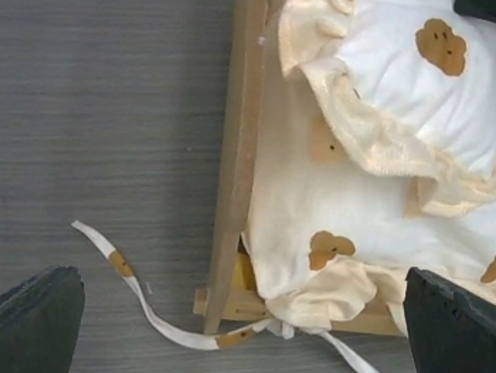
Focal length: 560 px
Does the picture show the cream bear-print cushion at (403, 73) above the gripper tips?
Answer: yes
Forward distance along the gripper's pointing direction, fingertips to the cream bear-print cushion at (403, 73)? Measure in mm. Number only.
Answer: 192
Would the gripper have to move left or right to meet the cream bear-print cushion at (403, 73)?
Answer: right
